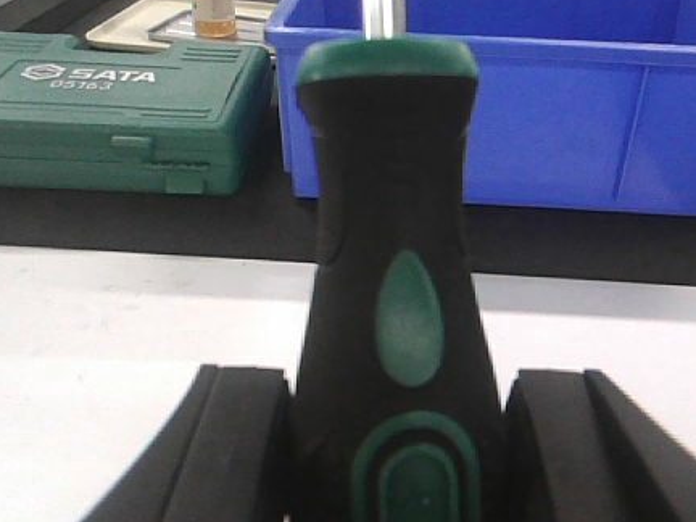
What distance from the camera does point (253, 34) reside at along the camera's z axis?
47.61 inches

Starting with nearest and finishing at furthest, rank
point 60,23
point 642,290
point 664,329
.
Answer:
1. point 664,329
2. point 642,290
3. point 60,23

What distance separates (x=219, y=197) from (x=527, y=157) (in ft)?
0.992

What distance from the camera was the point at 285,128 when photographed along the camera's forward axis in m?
0.764

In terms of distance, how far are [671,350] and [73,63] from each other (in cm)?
67.5

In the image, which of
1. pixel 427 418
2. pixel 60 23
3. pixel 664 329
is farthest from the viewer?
pixel 60 23

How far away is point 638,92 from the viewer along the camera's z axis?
0.687 m

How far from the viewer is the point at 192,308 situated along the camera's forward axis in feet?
2.310

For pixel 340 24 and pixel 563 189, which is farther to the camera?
pixel 340 24

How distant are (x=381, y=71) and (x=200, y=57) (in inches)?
33.80

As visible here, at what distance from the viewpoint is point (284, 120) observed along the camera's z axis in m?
0.759

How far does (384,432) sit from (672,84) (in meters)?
0.672

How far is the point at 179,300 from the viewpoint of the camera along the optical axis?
0.713m

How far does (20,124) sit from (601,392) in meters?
0.755

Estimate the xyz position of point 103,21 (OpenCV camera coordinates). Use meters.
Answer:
(-0.380, -0.375, 1.264)

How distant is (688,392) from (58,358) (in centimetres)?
48.9

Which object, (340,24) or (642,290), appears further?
(340,24)

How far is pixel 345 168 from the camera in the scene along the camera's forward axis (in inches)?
3.90

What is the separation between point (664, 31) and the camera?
0.965 metres

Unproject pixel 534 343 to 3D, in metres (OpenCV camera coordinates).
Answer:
(0.155, 0.069, 0.659)

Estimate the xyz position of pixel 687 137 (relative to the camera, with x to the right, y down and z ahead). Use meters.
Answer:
(0.310, -0.113, 0.709)

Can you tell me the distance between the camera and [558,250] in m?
0.747

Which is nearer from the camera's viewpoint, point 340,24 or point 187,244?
point 187,244
